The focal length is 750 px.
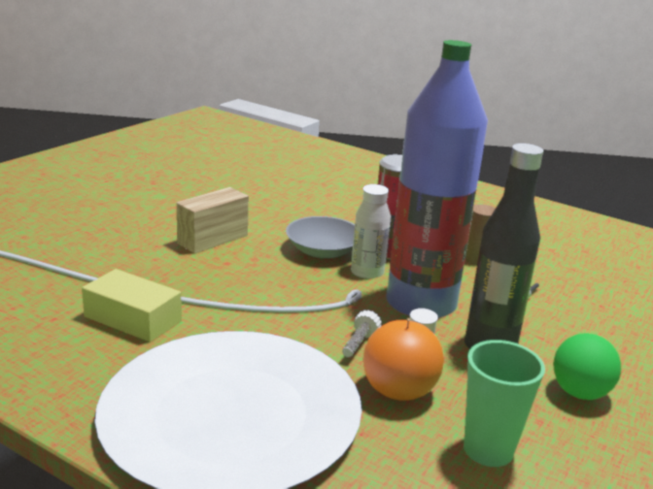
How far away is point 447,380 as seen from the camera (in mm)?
768

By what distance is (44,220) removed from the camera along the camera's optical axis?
3.432ft

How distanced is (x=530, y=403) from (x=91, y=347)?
44.3cm

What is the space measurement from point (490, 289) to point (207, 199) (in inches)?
16.08

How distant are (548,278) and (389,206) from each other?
23.5 cm

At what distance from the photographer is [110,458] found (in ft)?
2.109

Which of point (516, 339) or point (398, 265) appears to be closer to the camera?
point (516, 339)

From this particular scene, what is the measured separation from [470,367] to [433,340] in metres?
0.090

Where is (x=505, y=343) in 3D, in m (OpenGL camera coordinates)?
(0.160, -0.089, -0.661)

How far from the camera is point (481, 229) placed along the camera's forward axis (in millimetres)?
986

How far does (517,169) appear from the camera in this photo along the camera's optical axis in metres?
0.732

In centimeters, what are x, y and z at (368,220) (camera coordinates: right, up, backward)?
(5.2, 2.9, -92.1)

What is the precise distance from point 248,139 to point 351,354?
73.1 centimetres

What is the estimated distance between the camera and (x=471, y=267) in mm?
1001

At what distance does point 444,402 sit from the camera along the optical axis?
0.736 m

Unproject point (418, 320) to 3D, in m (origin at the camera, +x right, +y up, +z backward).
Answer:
(0.098, -0.081, -0.795)

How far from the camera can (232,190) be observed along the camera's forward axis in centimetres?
102.9

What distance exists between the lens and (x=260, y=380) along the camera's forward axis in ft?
2.441

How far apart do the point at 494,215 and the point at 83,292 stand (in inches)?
17.50
